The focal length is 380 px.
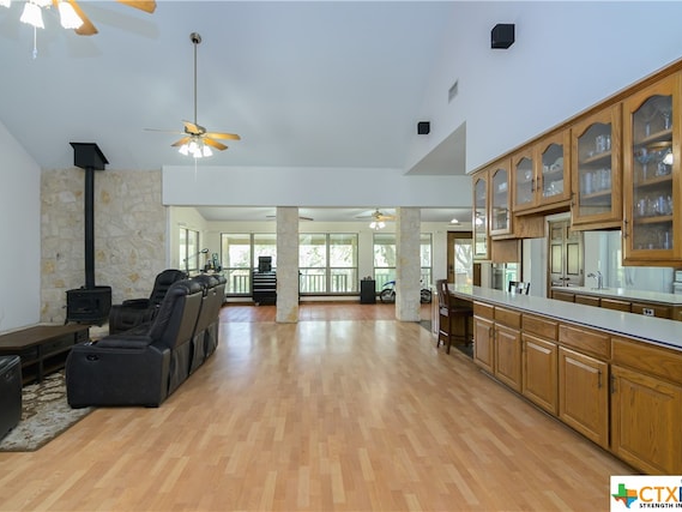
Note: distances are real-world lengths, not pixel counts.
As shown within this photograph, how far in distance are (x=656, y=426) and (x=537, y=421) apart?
101 centimetres

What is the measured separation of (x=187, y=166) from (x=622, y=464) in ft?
23.4

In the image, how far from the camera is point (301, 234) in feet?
35.7

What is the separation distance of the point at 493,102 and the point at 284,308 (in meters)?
4.98

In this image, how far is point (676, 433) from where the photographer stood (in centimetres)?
190

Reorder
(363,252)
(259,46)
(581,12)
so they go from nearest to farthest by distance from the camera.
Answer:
1. (581,12)
2. (259,46)
3. (363,252)

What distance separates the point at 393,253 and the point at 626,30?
8.83 meters

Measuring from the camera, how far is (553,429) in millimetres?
2782

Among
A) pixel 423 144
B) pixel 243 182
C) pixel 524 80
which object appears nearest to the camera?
pixel 524 80

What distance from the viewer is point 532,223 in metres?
3.76

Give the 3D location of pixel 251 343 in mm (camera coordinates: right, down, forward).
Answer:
(-1330, 1289, 5531)

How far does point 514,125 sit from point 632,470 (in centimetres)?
278

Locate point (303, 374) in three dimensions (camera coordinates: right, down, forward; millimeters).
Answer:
(-405, 1281, 4066)

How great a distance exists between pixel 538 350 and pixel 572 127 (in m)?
1.73

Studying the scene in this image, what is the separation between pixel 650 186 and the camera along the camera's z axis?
2255 mm

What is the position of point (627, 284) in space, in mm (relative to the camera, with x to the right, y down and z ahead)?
(4511, 454, 6052)

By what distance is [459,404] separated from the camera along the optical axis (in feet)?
10.7

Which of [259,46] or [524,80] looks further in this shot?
[259,46]

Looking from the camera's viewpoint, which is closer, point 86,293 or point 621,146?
point 621,146

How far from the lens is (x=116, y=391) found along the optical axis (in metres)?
3.10

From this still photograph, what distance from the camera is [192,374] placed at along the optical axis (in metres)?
4.01

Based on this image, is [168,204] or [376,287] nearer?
[168,204]

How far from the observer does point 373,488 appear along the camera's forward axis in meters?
2.06
